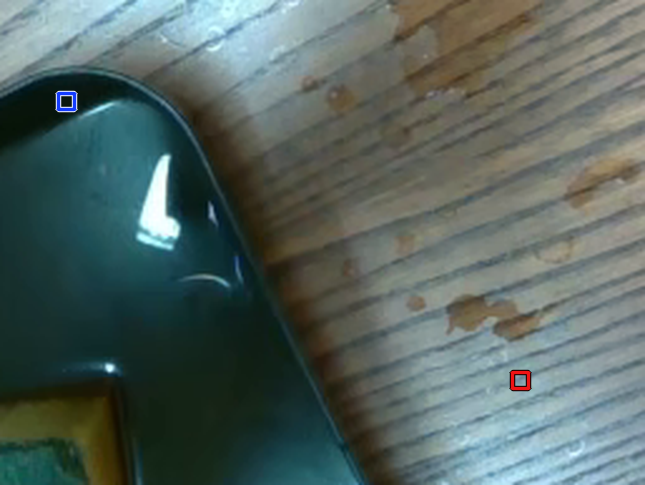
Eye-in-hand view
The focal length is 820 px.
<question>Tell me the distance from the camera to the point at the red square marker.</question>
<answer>0.218 m</answer>
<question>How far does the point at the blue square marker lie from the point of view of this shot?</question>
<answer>0.190 m</answer>
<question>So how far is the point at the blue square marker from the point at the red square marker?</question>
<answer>0.135 m</answer>
